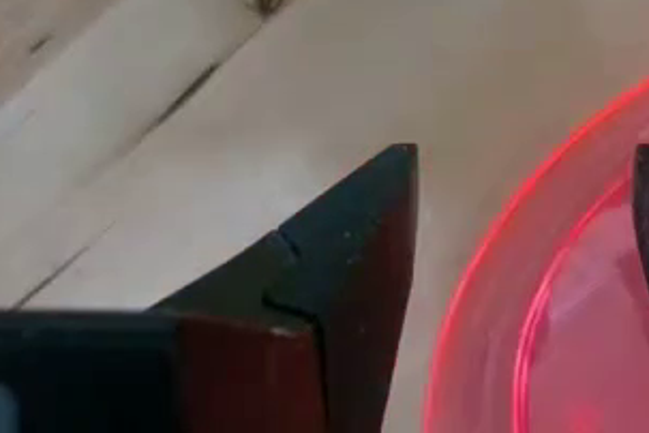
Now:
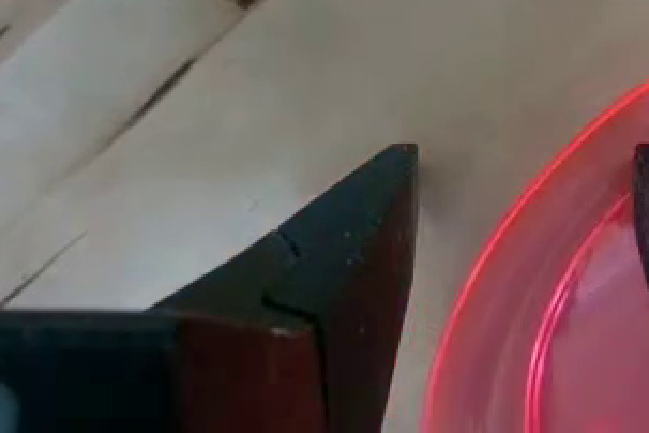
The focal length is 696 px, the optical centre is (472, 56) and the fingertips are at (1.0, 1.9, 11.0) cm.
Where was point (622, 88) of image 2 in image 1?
[606, 95]
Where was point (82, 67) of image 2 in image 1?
[116, 72]
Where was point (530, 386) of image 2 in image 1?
[517, 383]
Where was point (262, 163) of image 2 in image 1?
[277, 157]
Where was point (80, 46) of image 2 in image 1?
[113, 53]
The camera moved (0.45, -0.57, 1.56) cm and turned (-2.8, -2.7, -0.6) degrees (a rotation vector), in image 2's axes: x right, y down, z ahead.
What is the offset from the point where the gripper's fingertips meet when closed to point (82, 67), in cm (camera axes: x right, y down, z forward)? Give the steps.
In image 1: (116, 72)
Lens distortion: small
With the camera's turn undone = (116, 72) rotated by (2.8, 2.7, 0.6) degrees = (156, 35)
Shift in x = 156 - 82 = 74 px
Pixels from centre = 156 - 472 = -316 px
Depth = (focal length · move right - pixels from centre · move ahead) / shift = (696 · 0.45 - (-316) · 1.56) / 74 = (313.2 - (-492.96)) / 74 = 806.16 / 74 = 10.9 cm
Right of the camera = (x - centre x) · depth / focal length = (82 - 472) · 10.9 / 696 = -6.1 cm
Down from the camera = (y - centre y) · depth / focal length = (67 - 56) · 10.9 / 696 = 0.2 cm
Offset = (right, down, depth) - fingertips = (-6.1, 0.2, 10.9) - (1.0, 1.9, 11.0) = (-7.1, -1.7, -0.1) cm
Is that point where the fingertips would close? no
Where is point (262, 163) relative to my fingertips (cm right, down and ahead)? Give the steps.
In image 1: (277, 157)
Lens distortion: small
With the camera's turn undone = (277, 157) rotated by (2.8, 2.7, 0.6) degrees = (312, 120)
Shift in x = 312 - 262 = 50 px
Pixels from centre = 312 - 472 = -160 px
Depth = (focal length · move right - pixels from centre · move ahead) / shift = (696 · 0.45 - (-160) · 1.56) / 50 = (313.2 - (-249.6)) / 50 = 562.8 / 50 = 11.3 cm
Right of the camera = (x - centre x) · depth / focal length = (262 - 472) · 11.3 / 696 = -3.4 cm
Down from the camera = (y - centre y) · depth / focal length = (163 - 56) · 11.3 / 696 = 1.7 cm
Offset = (right, down, depth) - fingertips = (-3.4, 1.7, 11.3) - (1.0, 1.9, 11.0) = (-4.4, -0.2, 0.3) cm
Is that point where the fingertips would close? maybe
